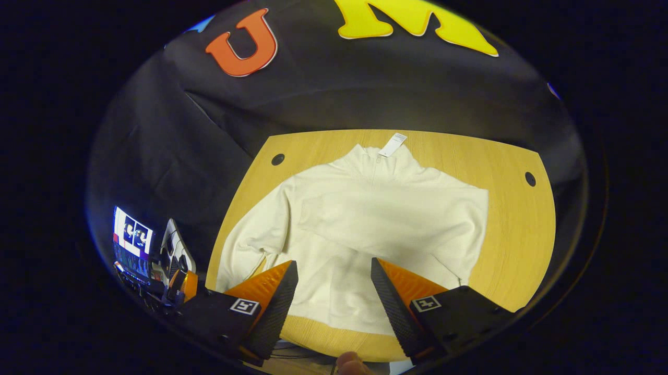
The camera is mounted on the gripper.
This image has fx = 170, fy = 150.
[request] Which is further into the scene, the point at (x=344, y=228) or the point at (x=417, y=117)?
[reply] point at (x=417, y=117)
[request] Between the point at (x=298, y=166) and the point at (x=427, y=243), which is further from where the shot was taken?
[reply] point at (x=298, y=166)
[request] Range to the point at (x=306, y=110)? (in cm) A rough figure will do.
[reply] 49
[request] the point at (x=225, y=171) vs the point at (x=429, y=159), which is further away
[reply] point at (x=225, y=171)
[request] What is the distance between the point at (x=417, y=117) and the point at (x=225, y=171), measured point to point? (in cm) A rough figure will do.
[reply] 93
